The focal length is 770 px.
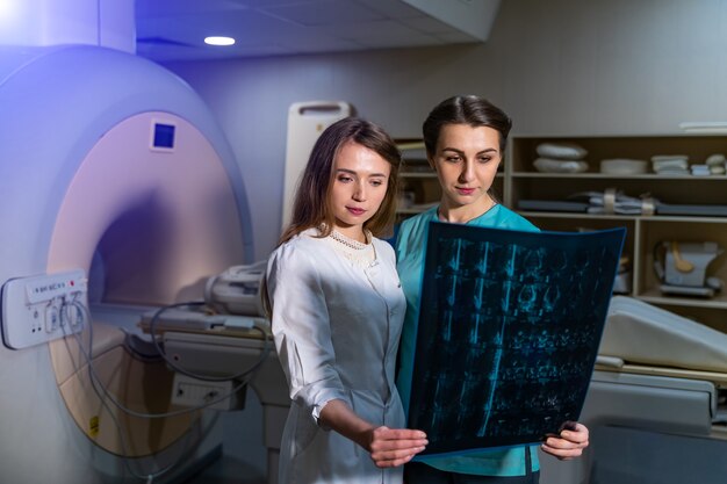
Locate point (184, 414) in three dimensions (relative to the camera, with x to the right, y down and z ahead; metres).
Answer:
(-0.71, 0.68, 3.03)

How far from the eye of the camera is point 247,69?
16.9ft

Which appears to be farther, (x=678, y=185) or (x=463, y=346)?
(x=678, y=185)

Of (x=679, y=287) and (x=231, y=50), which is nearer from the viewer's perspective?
(x=679, y=287)

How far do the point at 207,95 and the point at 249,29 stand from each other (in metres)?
1.38

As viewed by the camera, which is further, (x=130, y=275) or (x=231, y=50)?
(x=231, y=50)

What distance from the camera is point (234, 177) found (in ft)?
10.7

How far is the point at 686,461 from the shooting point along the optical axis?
2.60 metres

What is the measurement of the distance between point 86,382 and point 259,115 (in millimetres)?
3000

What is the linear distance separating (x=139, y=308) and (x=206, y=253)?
0.35m

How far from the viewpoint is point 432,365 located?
1.10m

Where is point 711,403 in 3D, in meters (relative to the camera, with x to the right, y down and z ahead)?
(0.94, 0.44, 2.07)

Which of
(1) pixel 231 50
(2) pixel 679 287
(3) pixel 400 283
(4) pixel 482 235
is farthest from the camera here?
(1) pixel 231 50

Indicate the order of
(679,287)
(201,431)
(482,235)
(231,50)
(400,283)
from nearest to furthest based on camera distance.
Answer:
(482,235) → (400,283) → (201,431) → (679,287) → (231,50)

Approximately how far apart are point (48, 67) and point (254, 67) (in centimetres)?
295

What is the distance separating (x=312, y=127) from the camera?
4844 millimetres

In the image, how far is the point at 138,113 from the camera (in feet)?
8.49

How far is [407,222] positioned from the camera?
148cm

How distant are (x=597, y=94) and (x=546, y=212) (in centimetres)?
73

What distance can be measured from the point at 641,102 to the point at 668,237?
732mm

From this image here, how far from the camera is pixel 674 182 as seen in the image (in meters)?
4.04

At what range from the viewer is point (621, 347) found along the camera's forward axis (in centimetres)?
219

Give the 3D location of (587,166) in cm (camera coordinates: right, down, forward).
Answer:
(120, -40, 410)
